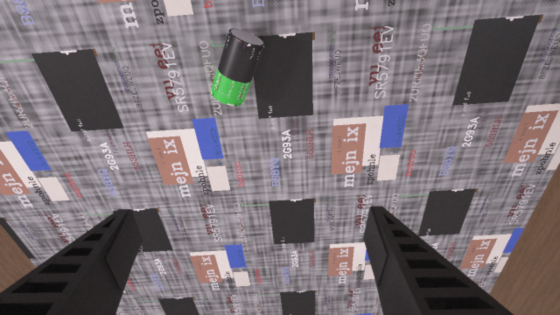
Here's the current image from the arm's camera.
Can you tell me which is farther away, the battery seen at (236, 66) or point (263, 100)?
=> point (263, 100)
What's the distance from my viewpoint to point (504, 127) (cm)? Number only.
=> 35.6
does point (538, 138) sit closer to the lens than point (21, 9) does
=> No.
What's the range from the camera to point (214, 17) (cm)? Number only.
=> 28.6
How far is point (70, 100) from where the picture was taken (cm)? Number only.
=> 33.0
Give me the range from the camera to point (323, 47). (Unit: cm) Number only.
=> 30.3
